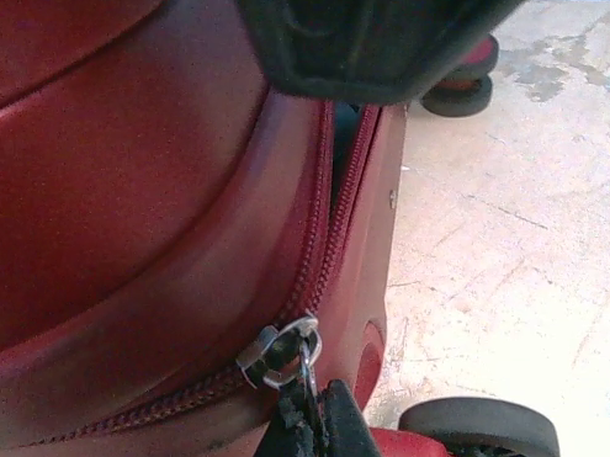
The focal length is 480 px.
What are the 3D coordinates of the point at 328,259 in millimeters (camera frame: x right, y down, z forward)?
(5, 7, 103)

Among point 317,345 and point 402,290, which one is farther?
point 402,290

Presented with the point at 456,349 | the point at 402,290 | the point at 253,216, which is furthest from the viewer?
the point at 402,290

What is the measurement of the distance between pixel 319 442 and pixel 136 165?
4.9cm

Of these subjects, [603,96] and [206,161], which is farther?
[603,96]

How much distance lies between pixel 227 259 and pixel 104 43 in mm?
38

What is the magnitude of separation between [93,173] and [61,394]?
4.2 centimetres

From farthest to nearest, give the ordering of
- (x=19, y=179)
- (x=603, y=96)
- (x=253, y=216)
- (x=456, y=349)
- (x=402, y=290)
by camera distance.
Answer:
(x=603, y=96) → (x=402, y=290) → (x=456, y=349) → (x=253, y=216) → (x=19, y=179)

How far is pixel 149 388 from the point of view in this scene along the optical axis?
8.7cm

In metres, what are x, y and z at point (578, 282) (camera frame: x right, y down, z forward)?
(0.144, 0.029, 0.248)

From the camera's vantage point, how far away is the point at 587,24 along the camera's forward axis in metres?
0.47

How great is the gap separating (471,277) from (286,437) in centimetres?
21.7

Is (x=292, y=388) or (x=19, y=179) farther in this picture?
(x=292, y=388)

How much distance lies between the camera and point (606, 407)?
199mm

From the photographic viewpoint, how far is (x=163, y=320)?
0.08 metres

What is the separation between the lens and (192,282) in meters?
0.08

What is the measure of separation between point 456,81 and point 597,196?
0.14 m

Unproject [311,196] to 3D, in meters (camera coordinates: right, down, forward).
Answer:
(0.001, -0.007, 0.102)

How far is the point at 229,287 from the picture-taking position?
3.34 inches

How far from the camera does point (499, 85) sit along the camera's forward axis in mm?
407

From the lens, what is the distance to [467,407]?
0.16m

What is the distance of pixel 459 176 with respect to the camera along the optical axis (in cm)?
32.8

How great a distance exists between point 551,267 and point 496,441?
13.8 cm
